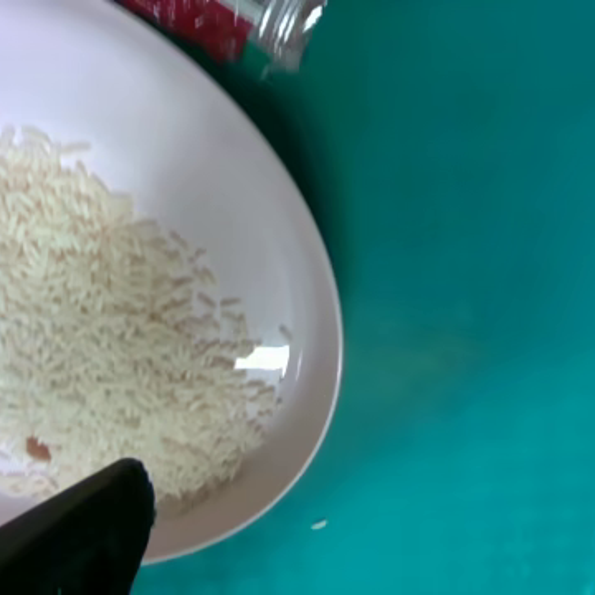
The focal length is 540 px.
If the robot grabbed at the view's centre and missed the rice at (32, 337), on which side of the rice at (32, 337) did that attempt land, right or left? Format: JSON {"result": "right"}
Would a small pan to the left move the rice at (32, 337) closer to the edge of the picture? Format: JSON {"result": "no"}
